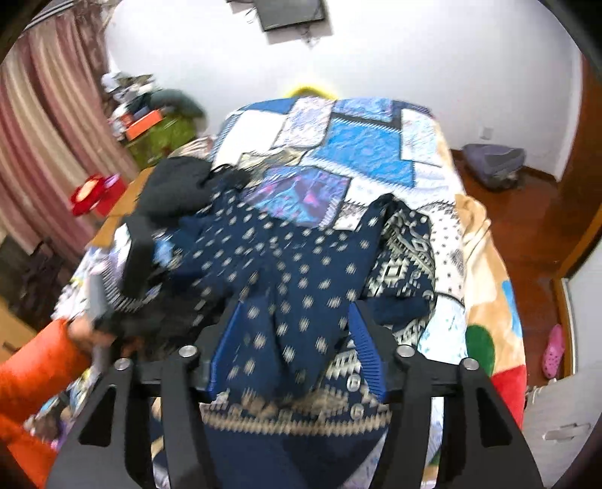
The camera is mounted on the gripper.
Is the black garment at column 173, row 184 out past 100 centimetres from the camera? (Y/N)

N

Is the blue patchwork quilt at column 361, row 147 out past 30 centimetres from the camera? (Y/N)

Y

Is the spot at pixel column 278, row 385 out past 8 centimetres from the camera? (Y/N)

Y

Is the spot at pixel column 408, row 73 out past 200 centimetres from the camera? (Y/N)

N

